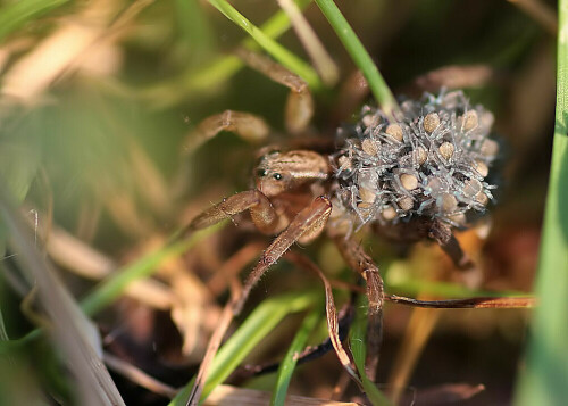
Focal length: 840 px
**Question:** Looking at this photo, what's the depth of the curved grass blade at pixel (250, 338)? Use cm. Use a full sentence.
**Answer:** Along the camera's viewing axis, the curved grass blade at pixel (250, 338) is 4.0 centimeters out.

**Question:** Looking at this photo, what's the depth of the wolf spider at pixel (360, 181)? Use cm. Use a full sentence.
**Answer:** Along the camera's viewing axis, the wolf spider at pixel (360, 181) is 4.1 centimeters out.

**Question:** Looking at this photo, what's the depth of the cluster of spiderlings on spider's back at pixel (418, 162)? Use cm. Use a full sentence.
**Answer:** Along the camera's viewing axis, the cluster of spiderlings on spider's back at pixel (418, 162) is 3.9 centimeters out.

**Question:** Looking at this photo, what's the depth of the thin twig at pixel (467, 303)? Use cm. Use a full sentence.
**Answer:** Along the camera's viewing axis, the thin twig at pixel (467, 303) is 3.8 centimeters out.

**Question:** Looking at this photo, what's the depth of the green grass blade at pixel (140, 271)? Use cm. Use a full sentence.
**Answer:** Along the camera's viewing axis, the green grass blade at pixel (140, 271) is 4.4 centimeters out.

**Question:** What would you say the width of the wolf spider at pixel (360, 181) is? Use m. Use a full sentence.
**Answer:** The wolf spider at pixel (360, 181) has a width of 0.015 meters.

